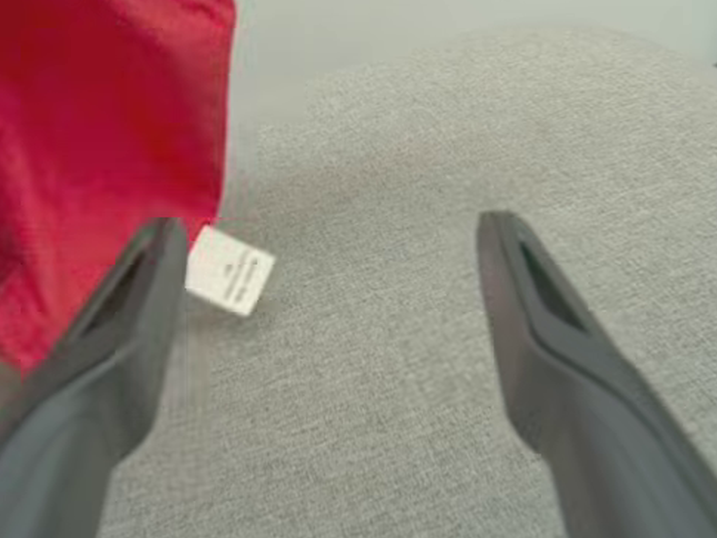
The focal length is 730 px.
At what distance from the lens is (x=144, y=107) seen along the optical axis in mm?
244

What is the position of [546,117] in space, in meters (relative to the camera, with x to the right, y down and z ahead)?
(0.100, -0.081, 0.393)

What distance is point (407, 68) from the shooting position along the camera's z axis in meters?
0.482

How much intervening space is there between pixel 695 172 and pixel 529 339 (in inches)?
11.15

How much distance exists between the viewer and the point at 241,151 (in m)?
0.410

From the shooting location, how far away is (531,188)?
13.38 inches

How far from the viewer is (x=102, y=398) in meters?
0.078

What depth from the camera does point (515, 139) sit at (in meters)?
0.375

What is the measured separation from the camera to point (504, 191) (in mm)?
340

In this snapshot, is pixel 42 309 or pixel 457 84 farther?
pixel 457 84

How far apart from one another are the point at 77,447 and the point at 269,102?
1.346ft

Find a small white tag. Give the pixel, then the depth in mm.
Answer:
(229, 271), 286 mm

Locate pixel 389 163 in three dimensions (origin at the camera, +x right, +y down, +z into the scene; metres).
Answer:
(0.016, -0.054, 0.373)

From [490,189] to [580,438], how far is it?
0.270 metres

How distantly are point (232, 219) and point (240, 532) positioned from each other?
162 mm

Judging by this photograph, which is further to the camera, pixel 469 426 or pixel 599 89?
pixel 599 89

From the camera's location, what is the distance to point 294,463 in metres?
0.242

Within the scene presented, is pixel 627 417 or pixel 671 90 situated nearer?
pixel 627 417
